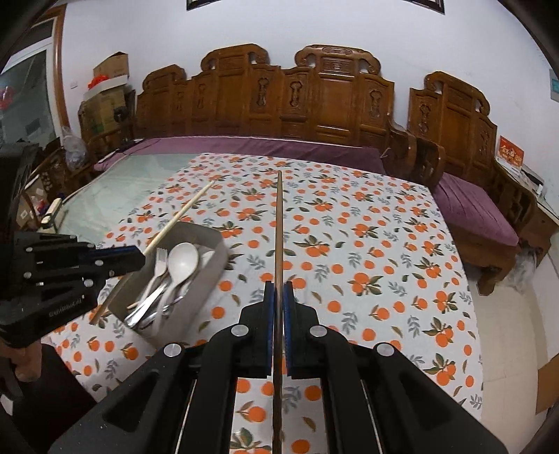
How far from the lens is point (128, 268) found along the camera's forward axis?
0.477 feet

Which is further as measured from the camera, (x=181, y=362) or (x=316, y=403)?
(x=316, y=403)

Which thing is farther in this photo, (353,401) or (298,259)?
(298,259)

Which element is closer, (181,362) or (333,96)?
(181,362)

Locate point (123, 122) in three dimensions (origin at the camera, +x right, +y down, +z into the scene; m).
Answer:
(-1.373, -1.012, 1.345)

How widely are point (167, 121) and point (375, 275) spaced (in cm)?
185.6

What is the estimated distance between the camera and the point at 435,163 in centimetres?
61.6

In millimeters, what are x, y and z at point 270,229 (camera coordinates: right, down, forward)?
(-15, -12, 431)

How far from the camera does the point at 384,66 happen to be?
0.868 metres

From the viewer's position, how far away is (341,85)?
39.80 inches

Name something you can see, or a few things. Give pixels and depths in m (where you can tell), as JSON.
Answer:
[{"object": "pale chopstick", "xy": [182, 211]}, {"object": "dark brown chopstick", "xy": [278, 224]}, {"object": "white spoon", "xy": [182, 260], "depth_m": 0.321}, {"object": "grey metal tray", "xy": [206, 276], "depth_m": 0.300}]

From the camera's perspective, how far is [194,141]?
4.155 feet

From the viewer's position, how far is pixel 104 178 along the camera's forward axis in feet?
2.318

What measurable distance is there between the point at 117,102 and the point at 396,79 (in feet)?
7.439

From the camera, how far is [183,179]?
0.613 m

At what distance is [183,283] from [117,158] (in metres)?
1.509

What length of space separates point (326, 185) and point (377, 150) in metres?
0.776

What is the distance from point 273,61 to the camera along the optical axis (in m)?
1.062
